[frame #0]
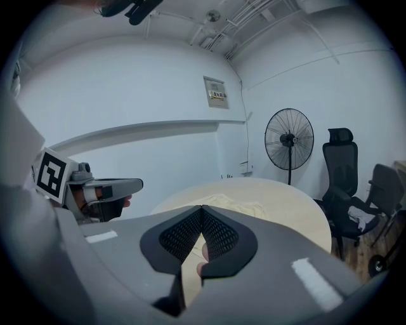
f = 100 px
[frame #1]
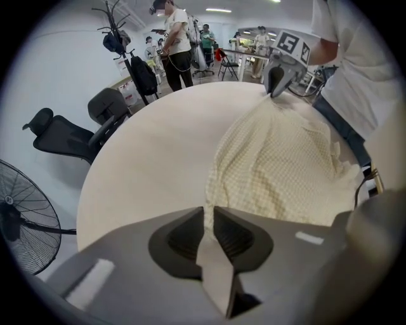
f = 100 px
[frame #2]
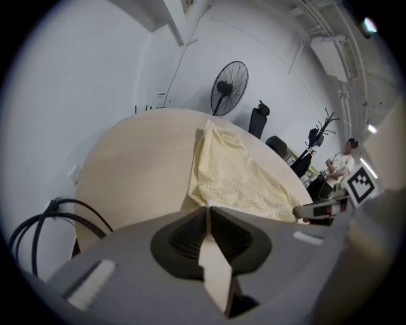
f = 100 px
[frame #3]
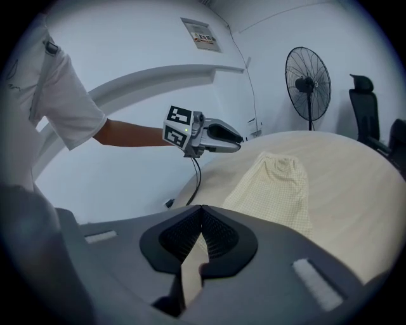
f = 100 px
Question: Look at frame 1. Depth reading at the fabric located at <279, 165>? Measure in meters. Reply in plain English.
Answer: Seen from the camera, the fabric located at <279, 165> lies at a depth of 0.15 meters.

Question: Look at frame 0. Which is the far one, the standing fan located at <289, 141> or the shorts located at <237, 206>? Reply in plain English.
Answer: Of the standing fan located at <289, 141> and the shorts located at <237, 206>, the one sitting further away is the standing fan.

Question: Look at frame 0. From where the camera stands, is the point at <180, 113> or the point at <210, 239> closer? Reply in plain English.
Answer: Between the point at <180, 113> and the point at <210, 239>, the one more in the foreground is the point at <210, 239>.

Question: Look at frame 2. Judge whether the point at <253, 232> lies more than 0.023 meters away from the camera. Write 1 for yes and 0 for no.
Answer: 1

